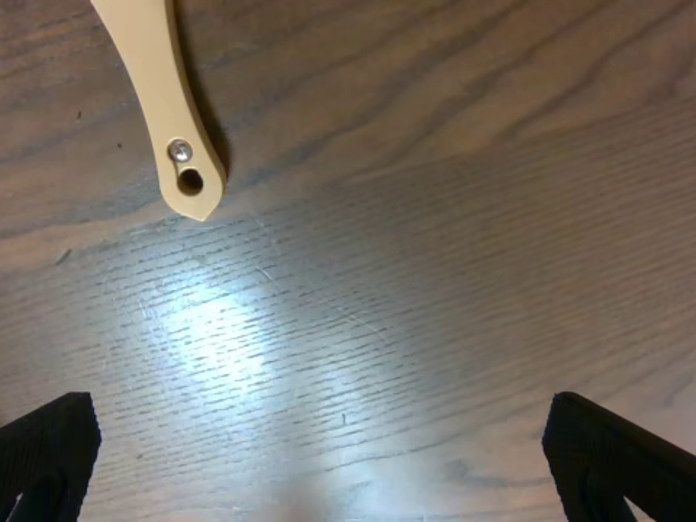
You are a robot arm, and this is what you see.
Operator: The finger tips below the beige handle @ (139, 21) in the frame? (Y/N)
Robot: Y
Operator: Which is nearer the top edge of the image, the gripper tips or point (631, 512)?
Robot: The gripper tips
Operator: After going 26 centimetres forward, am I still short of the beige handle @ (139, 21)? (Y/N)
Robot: N
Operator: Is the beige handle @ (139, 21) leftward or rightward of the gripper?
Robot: Left
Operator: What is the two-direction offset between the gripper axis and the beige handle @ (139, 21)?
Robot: 6.2 centimetres to the left, then 7.9 centimetres up
